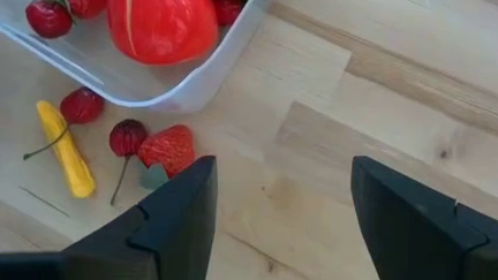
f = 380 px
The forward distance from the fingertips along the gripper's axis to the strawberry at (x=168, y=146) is 0.087 m.
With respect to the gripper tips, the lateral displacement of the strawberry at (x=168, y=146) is 0.059 m to the left.
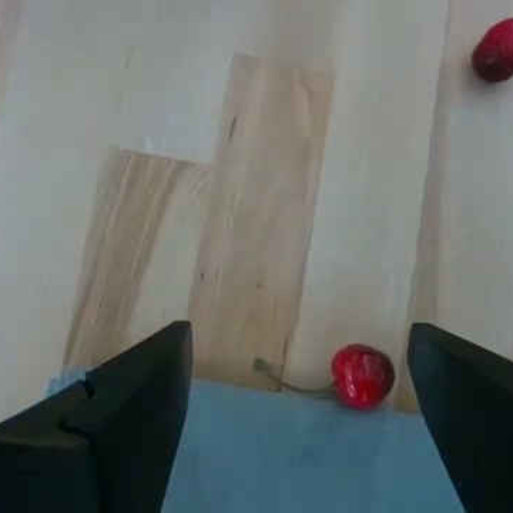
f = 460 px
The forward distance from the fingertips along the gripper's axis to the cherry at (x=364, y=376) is 0.049 m.
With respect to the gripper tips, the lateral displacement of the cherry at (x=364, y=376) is 0.028 m to the right.
